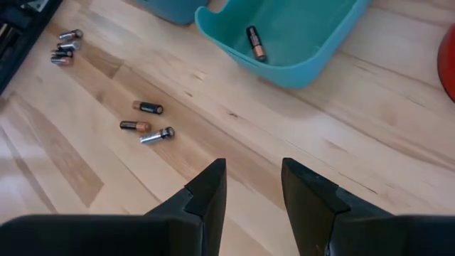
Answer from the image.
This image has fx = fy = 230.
**Quick check: fingertips to the black-and-copper battery located at <151, 107>, along the approach axis, how far? Reply in plain English.**
Around 8.9 in to go.

**Left or right: where is the black-and-copper battery located at <151, 107> relative to the jaws? Reply in plain English.**
Should be left.

**How far ahead along the tool axis is the silver battery located at <165, 134> from the TCP? Reply in plain English.**
7.6 in from the fingertips.

**Align with the small battery located at <141, 126>: left or right? Reply in plain English.**
Left for the small battery located at <141, 126>.

**Guess how far the small battery located at <141, 126> is from the lens. Reply in plain English.**
It's roughly 13.0 in from the lens.

**left/right distance from the fingertips to the silver battery located at <165, 134>
Reply in plain English.**
It comes to 3.8 in left.

